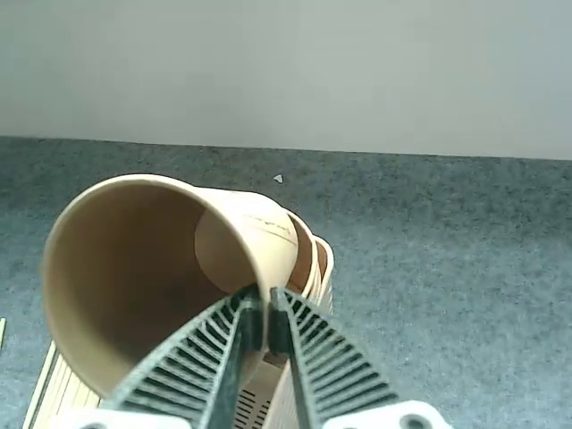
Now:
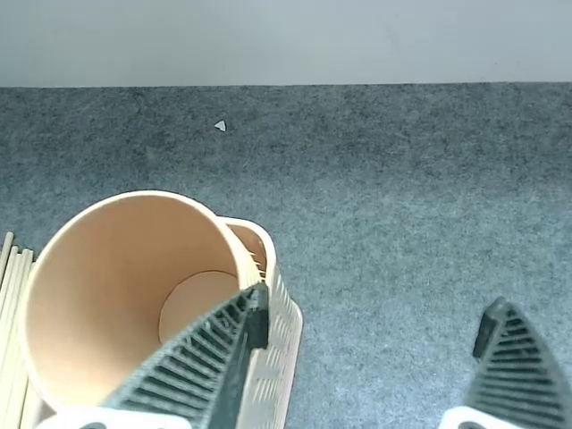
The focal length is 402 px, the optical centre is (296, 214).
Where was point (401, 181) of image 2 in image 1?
[424, 229]
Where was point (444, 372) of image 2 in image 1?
[456, 385]
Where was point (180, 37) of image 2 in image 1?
[256, 111]
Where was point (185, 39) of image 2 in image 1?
[259, 112]
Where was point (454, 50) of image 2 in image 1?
[468, 130]
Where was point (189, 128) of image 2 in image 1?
[252, 179]
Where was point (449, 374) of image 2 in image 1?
[460, 387]
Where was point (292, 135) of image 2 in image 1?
[335, 188]
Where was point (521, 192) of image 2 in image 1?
[525, 244]
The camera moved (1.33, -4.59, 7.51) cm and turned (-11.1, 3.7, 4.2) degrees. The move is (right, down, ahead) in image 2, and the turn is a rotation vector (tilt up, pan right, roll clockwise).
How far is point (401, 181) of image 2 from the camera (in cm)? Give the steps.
In image 1: (424, 229)
Lens distortion: small
Corrected for the turn = (424, 229) rotated by (11.1, -3.7, -4.2) degrees = (395, 143)
Shift in y = 143 - 181 = -38 px
Pixels from centre = 143 - 214 = -71 px
Depth = (focal length * move down - pixels from centre * move ahead) / shift = (402 * (-4.59) - (-71) * 7.51) / (-38) = (-1845.18 - (-533.21)) / (-38) = -1311.97 / (-38) = 34.5 cm
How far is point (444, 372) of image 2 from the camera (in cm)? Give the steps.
In image 1: (456, 385)
Lens distortion: small
Corrected for the turn = (456, 385) rotated by (11.1, -3.7, -4.2) degrees = (427, 286)
Shift in y = 286 - 372 = -86 px
Pixels from centre = 286 - 214 = 72 px
Depth = (focal length * move down - pixels from centre * move ahead) / shift = (402 * (-4.59) - 72 * 7.51) / (-86) = (-1845.18 - 540.72) / (-86) = -2385.9 / (-86) = 27.7 cm
